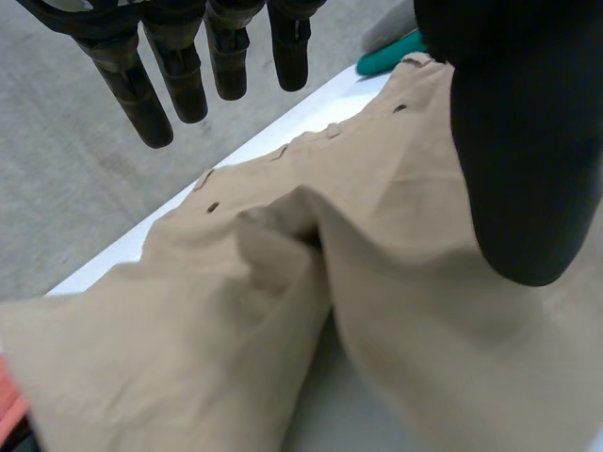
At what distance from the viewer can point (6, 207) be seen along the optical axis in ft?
1.781

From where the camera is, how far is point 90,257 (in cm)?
61.9

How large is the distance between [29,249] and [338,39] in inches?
28.77

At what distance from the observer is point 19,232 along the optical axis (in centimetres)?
55.5

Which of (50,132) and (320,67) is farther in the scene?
(320,67)

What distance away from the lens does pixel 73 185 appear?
0.593m

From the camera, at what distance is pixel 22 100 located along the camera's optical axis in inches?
21.42

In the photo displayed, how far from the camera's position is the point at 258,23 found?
764 millimetres

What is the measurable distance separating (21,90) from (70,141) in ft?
0.296

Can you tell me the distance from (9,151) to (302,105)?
51.9cm

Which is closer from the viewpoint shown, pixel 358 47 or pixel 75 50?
pixel 75 50

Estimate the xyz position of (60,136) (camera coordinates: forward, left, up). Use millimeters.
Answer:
(576, 380, 147)

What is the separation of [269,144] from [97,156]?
0.288 metres

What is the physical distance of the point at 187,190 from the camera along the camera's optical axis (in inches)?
27.22

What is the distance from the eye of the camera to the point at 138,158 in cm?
65.2

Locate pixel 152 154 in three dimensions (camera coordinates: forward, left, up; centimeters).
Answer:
(66.5, 27.1, 13.4)

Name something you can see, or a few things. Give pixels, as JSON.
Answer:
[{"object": "tan cloth", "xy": [236, 311]}]

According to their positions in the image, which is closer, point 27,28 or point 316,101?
point 27,28
